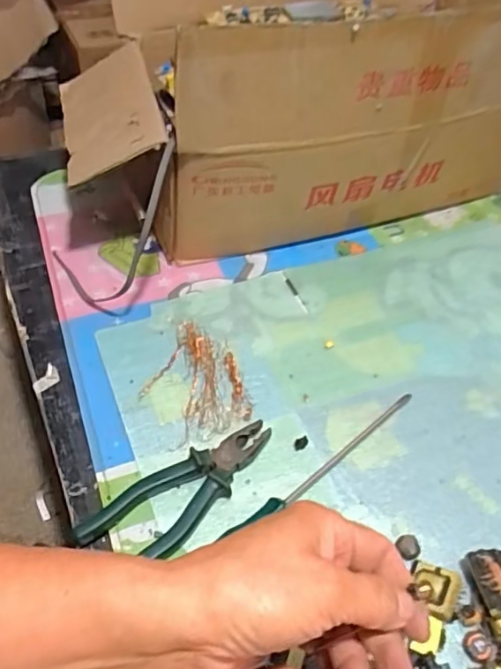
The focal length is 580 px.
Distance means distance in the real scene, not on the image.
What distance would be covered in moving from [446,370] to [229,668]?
0.472 metres

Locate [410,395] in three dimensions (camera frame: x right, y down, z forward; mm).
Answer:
(172, 65, 628)

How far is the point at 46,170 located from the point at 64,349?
1.173 ft

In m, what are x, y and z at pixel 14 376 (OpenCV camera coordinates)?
(-0.394, 0.069, 0.968)

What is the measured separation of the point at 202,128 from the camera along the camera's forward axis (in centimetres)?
59.7

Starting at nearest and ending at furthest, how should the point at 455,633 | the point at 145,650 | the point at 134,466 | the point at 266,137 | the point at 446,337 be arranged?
the point at 145,650 → the point at 455,633 → the point at 134,466 → the point at 266,137 → the point at 446,337

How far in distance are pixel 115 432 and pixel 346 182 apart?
0.405 meters

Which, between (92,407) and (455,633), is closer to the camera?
(455,633)

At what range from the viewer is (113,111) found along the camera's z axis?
68.6 cm

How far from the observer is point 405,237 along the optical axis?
824mm

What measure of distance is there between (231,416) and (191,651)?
0.353 m

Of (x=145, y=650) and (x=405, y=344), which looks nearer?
(x=145, y=650)

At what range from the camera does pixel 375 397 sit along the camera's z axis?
0.626 metres

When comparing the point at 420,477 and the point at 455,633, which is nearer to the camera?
the point at 455,633

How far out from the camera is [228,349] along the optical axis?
65.0cm

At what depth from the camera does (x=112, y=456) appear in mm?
563

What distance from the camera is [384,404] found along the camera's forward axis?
620mm

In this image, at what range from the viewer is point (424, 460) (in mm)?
578

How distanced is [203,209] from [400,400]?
0.314 metres

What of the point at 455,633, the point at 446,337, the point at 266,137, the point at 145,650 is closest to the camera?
the point at 145,650

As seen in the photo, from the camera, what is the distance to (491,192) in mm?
887

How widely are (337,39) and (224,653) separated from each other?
53.1 centimetres

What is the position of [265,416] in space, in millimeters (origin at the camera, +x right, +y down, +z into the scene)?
(16, 82, 594)
